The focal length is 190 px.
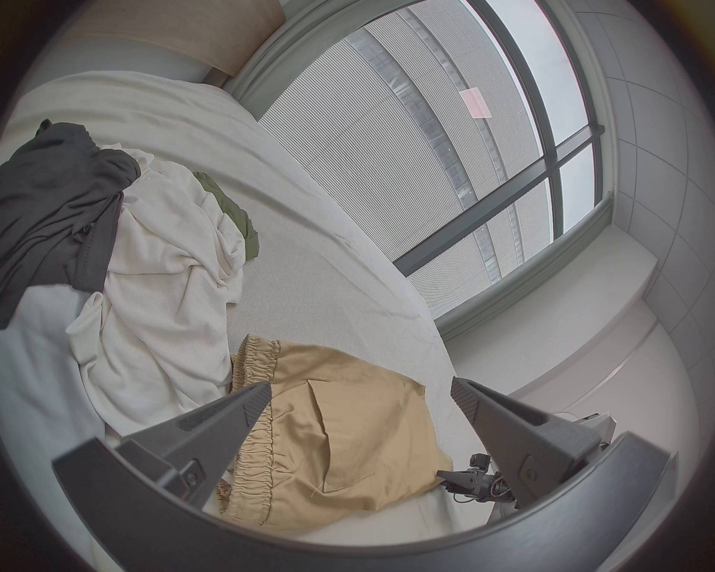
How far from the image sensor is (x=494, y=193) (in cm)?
117.7

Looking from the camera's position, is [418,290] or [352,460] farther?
[418,290]

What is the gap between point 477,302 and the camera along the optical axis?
1.617 metres

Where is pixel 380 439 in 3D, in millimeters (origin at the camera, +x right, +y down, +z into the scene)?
(33, 213, 224)

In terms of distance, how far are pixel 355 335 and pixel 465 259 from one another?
1416 millimetres

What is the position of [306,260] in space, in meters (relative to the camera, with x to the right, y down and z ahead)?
(-0.105, -0.055, 0.396)

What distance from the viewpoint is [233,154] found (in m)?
0.361

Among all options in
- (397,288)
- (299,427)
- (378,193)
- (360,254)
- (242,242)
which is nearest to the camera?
(299,427)

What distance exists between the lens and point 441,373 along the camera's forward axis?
29.79 inches

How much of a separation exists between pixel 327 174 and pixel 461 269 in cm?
127.3

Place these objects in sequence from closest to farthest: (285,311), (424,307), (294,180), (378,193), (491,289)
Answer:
1. (285,311)
2. (294,180)
3. (378,193)
4. (424,307)
5. (491,289)

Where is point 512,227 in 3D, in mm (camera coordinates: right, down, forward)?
(1303, -492, 1306)

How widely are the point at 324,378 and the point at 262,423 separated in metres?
0.105

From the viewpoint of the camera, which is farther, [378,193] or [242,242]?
[378,193]

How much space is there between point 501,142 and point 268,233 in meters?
1.564

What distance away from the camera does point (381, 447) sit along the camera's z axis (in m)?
0.223

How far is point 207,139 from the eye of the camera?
11.65 inches

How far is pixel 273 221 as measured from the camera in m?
0.367

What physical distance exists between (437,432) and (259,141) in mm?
1088

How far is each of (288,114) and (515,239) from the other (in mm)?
1936

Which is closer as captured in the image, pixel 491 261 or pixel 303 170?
pixel 303 170

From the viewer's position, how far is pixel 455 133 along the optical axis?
2.901ft

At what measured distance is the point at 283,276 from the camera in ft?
1.018
